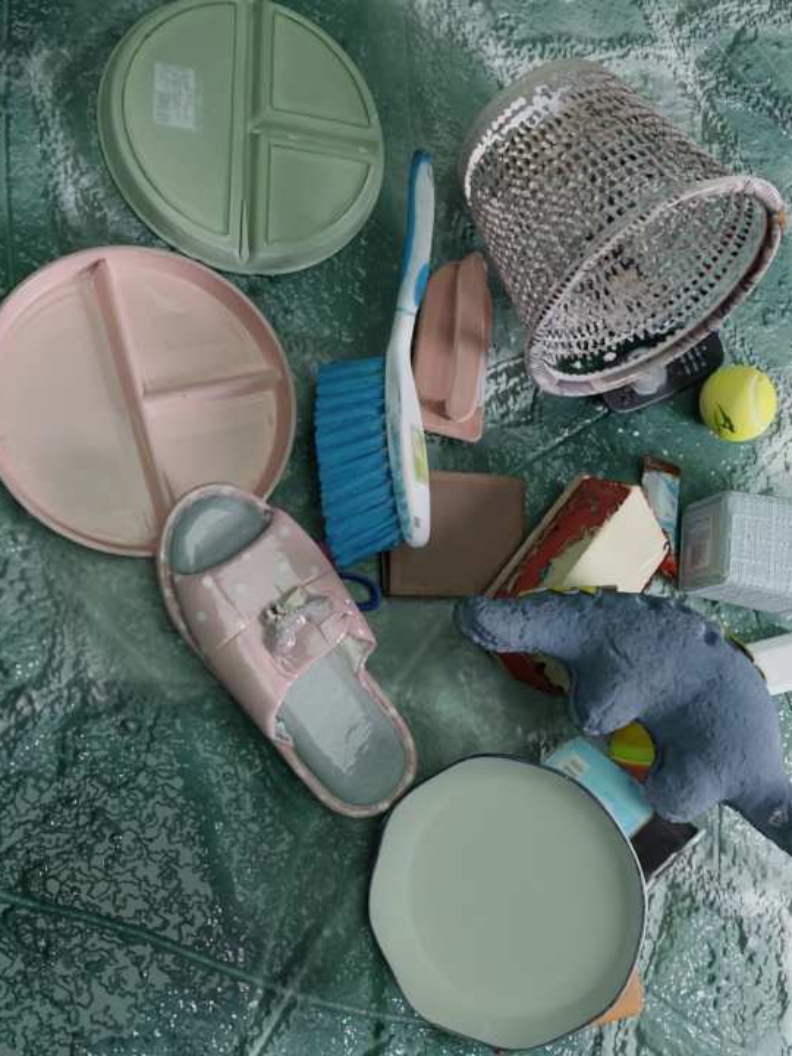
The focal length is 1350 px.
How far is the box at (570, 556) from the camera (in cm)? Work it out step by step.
Endpoints: (649, 501), (499, 659)
True size ≈ 17.1 cm
Apparent size = √((649 - 499)² + (659 - 501)²) = 218 px
Depth = focal length · true size / apparent size = 1350 · 17.1 / 218 = 105.9 cm
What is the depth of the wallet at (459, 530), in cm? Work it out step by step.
Endpoints: (381, 554), (513, 554)
True size ≈ 10.3 cm
Apparent size = 513 - 381 = 132 px
Depth = focal length · true size / apparent size = 1350 · 10.3 / 132 = 105.3 cm
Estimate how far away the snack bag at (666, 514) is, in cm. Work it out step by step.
Endpoints: (664, 460), (660, 572)
True size ≈ 9.5 cm
Apparent size = √((664 - 660)² + (572 - 460)²) = 112 px
Depth = focal length · true size / apparent size = 1350 · 9.5 / 112 = 114.5 cm
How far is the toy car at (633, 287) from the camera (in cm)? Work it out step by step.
Endpoints: (629, 247), (629, 337)
True size ≈ 7.7 cm
Apparent size = 337 - 247 = 90 px
Depth = focal length · true size / apparent size = 1350 · 7.7 / 90 = 115.5 cm
